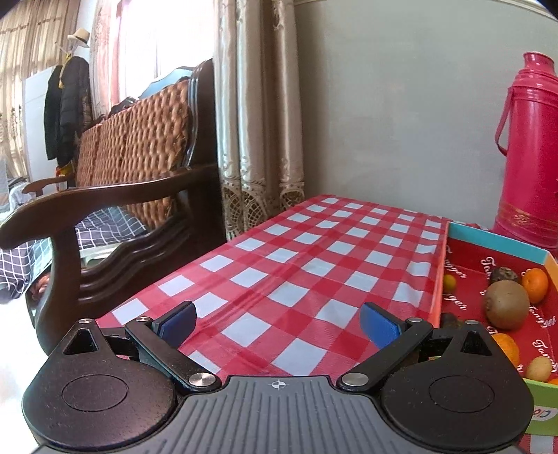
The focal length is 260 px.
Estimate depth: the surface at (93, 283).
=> Around 19.2 inches.
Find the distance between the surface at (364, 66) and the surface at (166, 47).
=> Around 40.6 inches.
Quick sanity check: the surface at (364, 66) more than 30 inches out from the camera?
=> No.
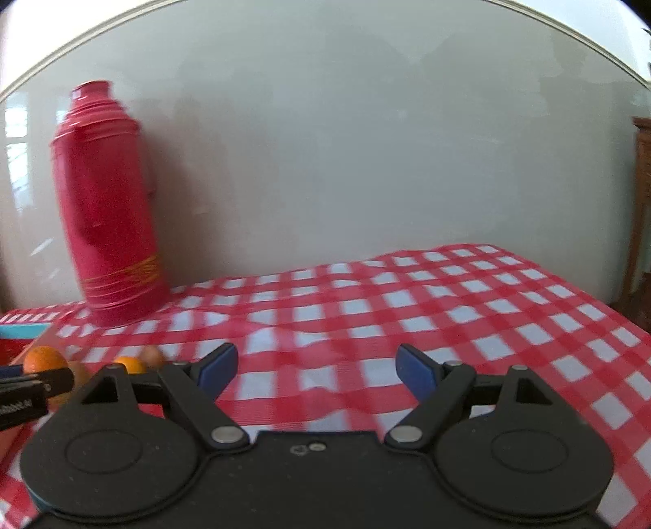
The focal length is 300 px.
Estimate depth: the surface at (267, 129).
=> Around 17.2 inches.
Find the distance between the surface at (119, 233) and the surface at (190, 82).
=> Around 10.7 inches.
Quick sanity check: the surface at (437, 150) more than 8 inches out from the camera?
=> Yes.
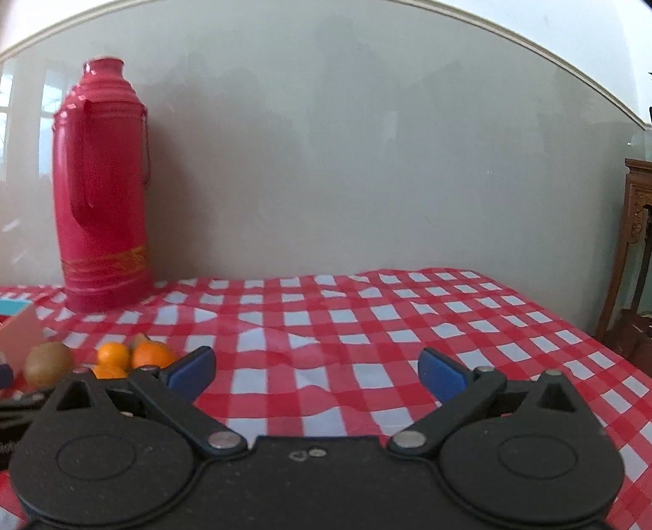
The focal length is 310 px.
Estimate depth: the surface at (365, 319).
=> Around 14.6 inches.
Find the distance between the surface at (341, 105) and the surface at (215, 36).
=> Around 10.0 inches.
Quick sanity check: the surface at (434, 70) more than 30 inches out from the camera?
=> No.
